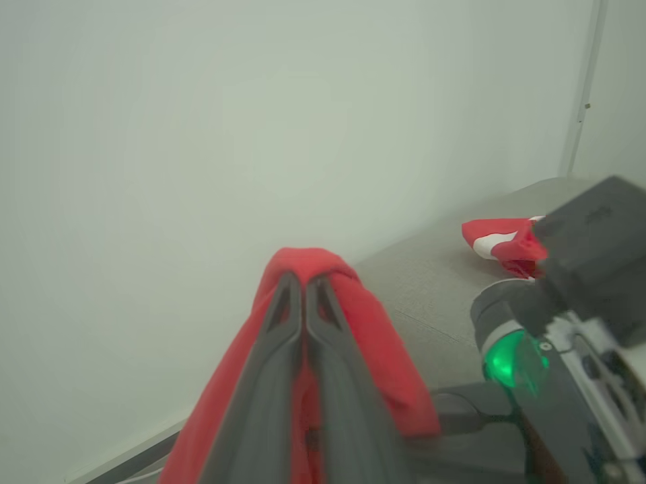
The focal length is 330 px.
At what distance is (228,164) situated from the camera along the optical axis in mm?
566

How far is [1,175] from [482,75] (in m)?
1.090

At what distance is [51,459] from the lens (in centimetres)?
51.4

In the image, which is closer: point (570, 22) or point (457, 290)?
point (457, 290)

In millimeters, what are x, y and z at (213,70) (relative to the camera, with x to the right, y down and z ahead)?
(-167, -263, 503)

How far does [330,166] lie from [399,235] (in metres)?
0.351

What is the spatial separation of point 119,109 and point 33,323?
1.097ft

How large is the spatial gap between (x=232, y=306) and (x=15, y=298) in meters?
0.348

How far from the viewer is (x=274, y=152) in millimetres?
616

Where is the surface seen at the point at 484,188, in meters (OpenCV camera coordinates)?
(0.578, -0.191, 1.194)

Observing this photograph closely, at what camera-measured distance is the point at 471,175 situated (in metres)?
1.104

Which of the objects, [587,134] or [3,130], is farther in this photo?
[587,134]

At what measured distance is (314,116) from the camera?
644 mm

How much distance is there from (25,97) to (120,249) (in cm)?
22.7

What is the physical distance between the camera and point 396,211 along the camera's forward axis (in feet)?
2.983

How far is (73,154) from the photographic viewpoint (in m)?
0.421

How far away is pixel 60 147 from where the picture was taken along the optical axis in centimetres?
41.0

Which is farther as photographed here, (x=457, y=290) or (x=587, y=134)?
(x=587, y=134)

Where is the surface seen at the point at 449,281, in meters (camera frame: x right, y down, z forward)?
(0.210, 0.066, 0.546)

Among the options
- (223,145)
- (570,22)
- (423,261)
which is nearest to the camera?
(223,145)

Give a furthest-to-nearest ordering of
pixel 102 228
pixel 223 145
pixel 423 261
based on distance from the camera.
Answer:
pixel 423 261
pixel 223 145
pixel 102 228

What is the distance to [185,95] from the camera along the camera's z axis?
0.489 metres

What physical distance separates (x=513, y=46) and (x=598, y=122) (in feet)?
1.434
